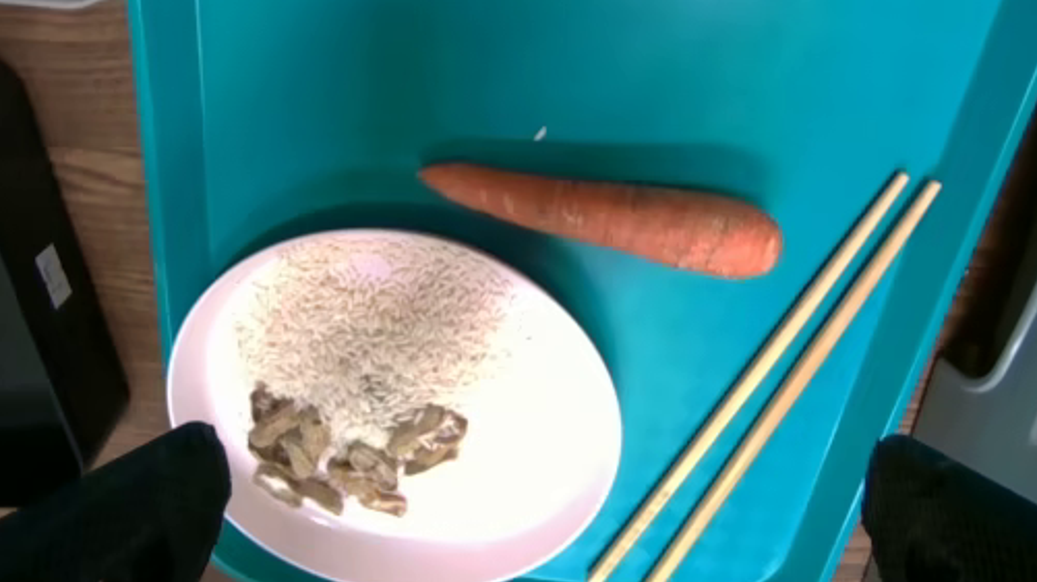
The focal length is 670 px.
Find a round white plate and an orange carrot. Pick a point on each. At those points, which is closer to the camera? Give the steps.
Round white plate: at (508, 502), depth ≈ 30.7 cm
Orange carrot: at (696, 230), depth ≈ 23.3 cm
Comparison: 23.3 < 30.7
Closer to the camera: orange carrot
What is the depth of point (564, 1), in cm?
22.7
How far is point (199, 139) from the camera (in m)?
0.251
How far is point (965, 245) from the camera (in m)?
0.241
